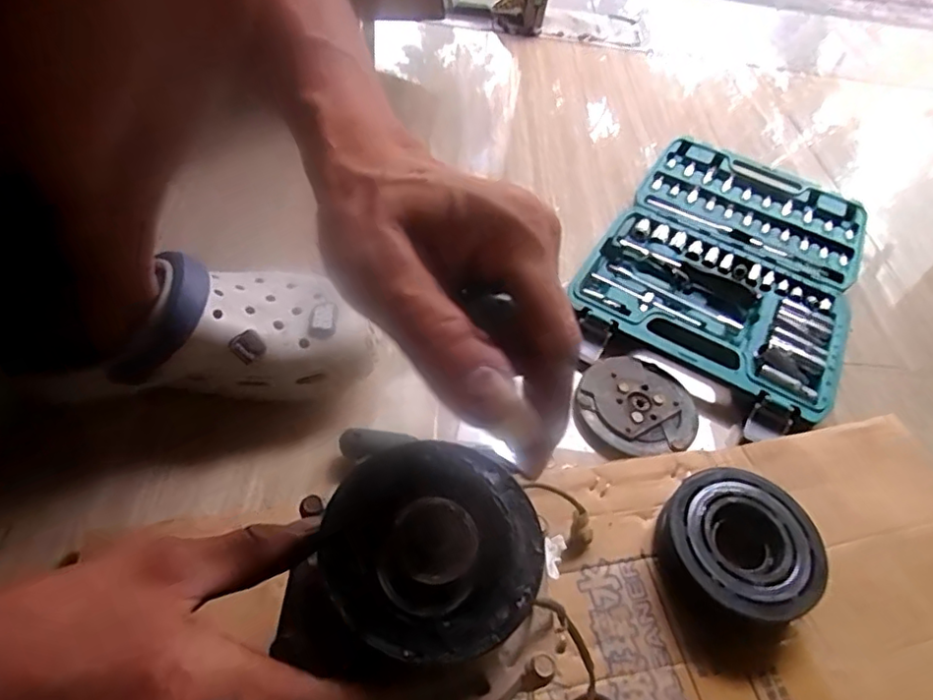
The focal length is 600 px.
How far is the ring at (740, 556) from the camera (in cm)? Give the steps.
Edges: (653, 548), (825, 548)
Actual size ≈ 11.7 cm
Size in the image = 825 - 653 = 172 px
Distance = focal length · actual size / size in the image = 600 · 11.7 / 172 = 40.8 cm
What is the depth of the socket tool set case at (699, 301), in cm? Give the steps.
Edges: (571, 280), (833, 407)
Actual size ≈ 31.0 cm
Size in the image = √((833 - 571)² + (407 - 280)²) = 291 px
Distance = focal length · actual size / size in the image = 600 · 31.0 / 291 = 63.9 cm
